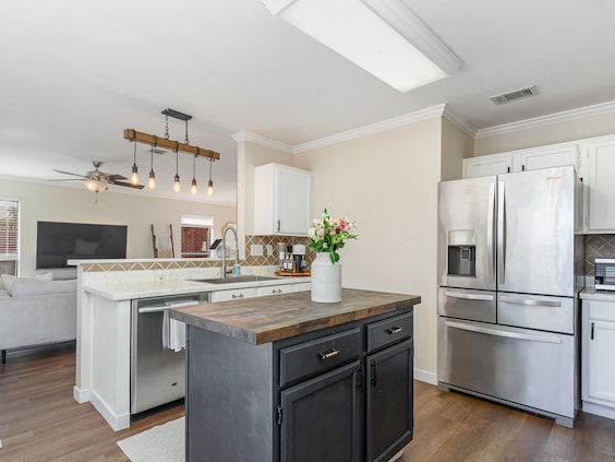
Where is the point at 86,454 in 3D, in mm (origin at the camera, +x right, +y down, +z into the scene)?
(-1349, 1365, 2152)

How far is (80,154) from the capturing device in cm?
521

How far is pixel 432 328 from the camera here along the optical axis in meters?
3.35

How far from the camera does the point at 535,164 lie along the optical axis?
131 inches

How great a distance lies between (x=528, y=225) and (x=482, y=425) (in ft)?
5.01

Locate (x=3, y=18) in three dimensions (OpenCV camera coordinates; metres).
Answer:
(-1.74, -1.22, 2.02)

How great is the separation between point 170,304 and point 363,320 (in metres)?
1.58

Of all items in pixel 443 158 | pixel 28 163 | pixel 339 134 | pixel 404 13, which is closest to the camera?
pixel 404 13

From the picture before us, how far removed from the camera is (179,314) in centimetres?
170

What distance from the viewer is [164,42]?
7.45 feet

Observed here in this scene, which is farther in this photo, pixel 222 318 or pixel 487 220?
pixel 487 220

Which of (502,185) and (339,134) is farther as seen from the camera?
(339,134)

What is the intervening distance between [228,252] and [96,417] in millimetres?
1933

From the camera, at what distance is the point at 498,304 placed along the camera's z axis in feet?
9.38

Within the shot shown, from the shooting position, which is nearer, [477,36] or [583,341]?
[477,36]

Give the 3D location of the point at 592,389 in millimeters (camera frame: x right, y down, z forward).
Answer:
(2170, 1203, 2682)

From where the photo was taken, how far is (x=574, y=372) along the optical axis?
2.55 m

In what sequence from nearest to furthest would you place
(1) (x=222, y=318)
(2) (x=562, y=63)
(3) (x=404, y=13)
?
1. (1) (x=222, y=318)
2. (3) (x=404, y=13)
3. (2) (x=562, y=63)

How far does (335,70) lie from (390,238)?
5.82 feet

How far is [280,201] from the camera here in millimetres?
4105

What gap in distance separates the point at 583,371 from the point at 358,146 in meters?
2.88

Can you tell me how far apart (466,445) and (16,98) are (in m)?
4.58

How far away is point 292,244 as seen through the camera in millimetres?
4691
